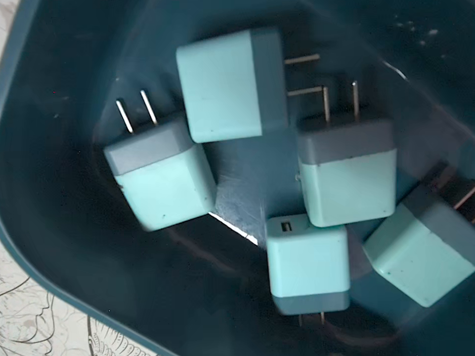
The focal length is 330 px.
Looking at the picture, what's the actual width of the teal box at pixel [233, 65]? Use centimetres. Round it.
4

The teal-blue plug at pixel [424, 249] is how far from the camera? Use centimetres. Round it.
17

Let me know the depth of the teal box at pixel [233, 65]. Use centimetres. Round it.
14

